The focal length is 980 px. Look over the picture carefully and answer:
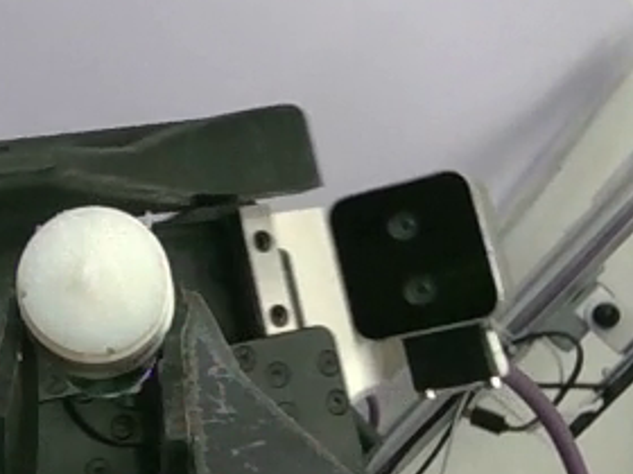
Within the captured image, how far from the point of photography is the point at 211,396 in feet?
0.324

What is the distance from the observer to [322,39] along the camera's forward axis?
844 mm

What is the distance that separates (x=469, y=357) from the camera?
28.3 centimetres

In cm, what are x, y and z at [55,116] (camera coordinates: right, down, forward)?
(-21.9, -10.1, 79.2)

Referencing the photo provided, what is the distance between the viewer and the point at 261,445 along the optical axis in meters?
0.087

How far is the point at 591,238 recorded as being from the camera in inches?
36.46

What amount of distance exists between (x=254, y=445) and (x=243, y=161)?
0.494 ft

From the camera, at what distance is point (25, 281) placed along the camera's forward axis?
111 mm

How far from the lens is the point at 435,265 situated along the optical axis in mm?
277

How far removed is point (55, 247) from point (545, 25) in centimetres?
85.5

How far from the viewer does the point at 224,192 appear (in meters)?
0.224

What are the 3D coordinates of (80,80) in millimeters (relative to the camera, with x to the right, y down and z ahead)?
(-197, -130, 787)

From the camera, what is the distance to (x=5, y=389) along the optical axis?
10.0cm

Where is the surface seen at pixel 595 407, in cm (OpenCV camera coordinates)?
(20.7, 12.9, 79.6)
